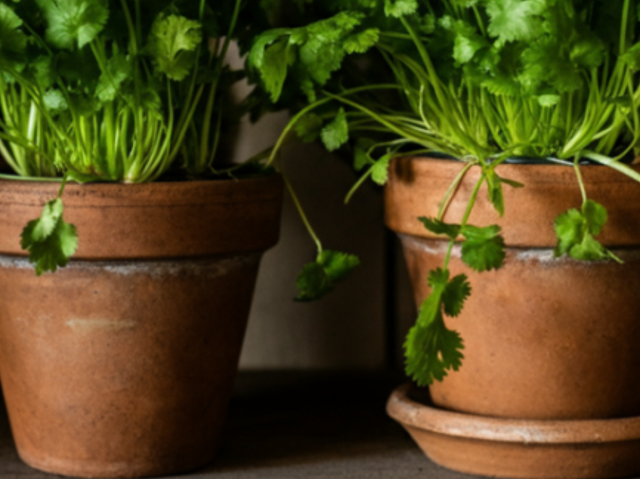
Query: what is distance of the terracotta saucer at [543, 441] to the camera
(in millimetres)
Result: ~634 millimetres.
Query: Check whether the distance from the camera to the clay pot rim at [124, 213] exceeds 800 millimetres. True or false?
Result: False.
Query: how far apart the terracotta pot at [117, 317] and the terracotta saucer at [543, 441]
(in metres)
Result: ~0.195 metres.
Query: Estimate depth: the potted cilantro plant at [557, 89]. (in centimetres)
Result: ~60.9 centimetres.
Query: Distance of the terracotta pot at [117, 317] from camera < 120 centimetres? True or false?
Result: True.
